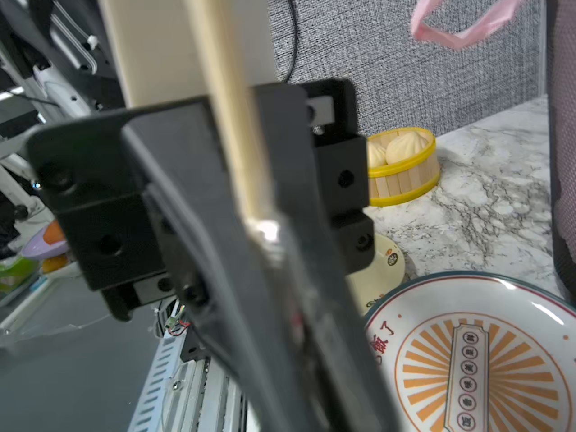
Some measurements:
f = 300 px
* **L/R of the white plate at [517, 390] w.r.t. gripper:** Right
* **tool tip to the white plate at [517, 390] along axis:** 3.6 inches
